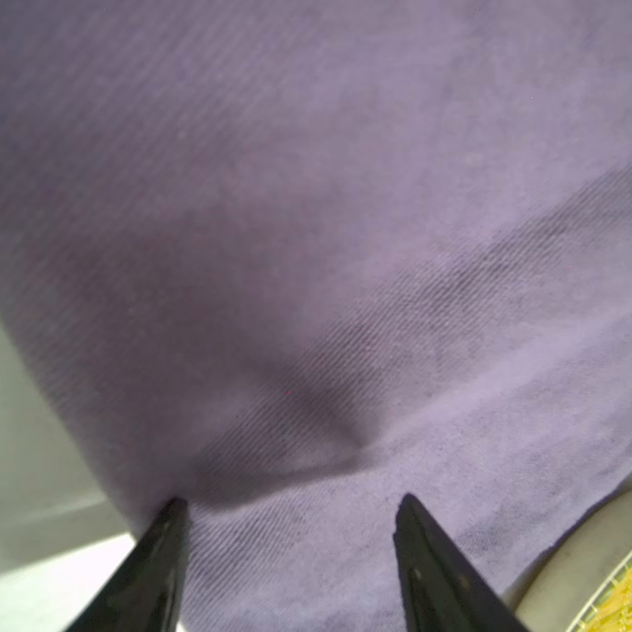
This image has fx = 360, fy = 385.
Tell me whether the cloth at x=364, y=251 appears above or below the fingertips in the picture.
above
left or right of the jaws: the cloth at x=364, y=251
right
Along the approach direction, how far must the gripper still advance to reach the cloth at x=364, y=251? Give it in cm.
1.4 centimetres
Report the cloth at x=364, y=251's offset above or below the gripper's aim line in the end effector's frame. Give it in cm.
6.3 centimetres up
